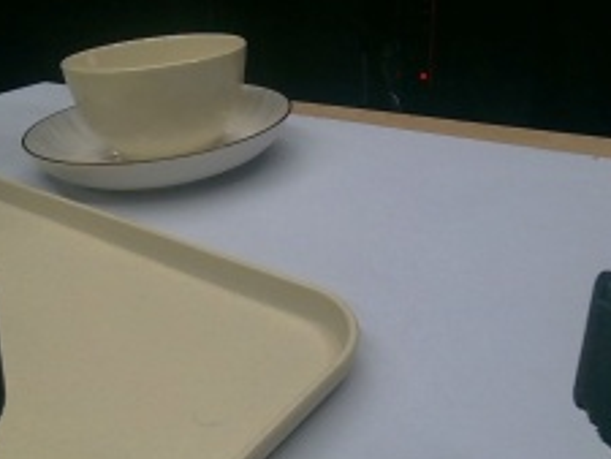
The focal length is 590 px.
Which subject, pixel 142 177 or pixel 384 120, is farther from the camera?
pixel 384 120

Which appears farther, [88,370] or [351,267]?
[351,267]

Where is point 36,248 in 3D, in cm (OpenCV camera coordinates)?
(-13.6, 1.0, 28.5)

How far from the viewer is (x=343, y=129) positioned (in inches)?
17.53

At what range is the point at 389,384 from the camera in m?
0.197

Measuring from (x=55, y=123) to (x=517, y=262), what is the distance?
31.6cm

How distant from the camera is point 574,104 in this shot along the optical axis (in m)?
1.574

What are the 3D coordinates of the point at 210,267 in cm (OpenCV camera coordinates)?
(-4.1, 1.6, 24.9)

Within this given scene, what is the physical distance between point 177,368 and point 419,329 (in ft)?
0.295

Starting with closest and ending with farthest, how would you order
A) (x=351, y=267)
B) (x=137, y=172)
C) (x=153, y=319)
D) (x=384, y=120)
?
(x=153, y=319) → (x=351, y=267) → (x=137, y=172) → (x=384, y=120)

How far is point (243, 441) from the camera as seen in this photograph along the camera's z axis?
6.77 inches

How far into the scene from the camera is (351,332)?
0.200 meters

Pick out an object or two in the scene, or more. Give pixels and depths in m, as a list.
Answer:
- tray (66, 294): 0.246 m
- bowl (153, 90): 0.335 m

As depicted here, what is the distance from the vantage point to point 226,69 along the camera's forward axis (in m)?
0.354

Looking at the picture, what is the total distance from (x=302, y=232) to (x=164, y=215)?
3.13 inches

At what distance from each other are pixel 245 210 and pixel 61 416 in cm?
16.4

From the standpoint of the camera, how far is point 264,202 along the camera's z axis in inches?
13.01

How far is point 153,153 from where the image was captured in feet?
1.195
